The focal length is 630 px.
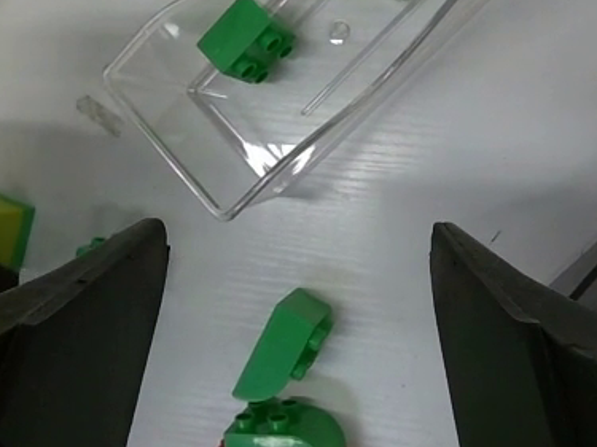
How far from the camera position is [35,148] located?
336 millimetres

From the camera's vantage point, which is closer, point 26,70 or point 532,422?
point 532,422

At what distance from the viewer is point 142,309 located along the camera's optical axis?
0.444ft

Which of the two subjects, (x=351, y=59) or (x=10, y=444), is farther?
(x=351, y=59)

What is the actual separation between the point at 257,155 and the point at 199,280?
0.228 feet

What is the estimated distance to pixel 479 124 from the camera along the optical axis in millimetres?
269

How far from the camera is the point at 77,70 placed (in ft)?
1.061

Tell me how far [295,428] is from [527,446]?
0.709ft

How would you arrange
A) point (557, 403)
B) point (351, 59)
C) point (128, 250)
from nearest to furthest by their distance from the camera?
point (557, 403), point (128, 250), point (351, 59)

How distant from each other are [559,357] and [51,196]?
1.020 feet

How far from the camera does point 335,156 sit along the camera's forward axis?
0.950 feet

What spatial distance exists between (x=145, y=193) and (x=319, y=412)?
137 mm

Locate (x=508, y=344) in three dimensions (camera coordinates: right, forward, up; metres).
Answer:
(0.029, 0.087, -0.016)

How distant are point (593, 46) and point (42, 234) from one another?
0.287 metres

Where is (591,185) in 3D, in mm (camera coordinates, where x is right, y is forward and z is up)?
(124, 259, 16)

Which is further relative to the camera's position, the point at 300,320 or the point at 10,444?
the point at 300,320

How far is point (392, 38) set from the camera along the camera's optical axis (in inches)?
10.83

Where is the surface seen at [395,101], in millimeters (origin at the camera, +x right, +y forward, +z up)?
(44, 278, 56)

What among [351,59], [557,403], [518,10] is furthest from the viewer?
[351,59]

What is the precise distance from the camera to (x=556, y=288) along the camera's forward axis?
0.861 ft

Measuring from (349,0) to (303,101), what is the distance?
51 mm

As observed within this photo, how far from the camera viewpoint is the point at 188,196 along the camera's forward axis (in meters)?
0.314

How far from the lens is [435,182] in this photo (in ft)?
0.911
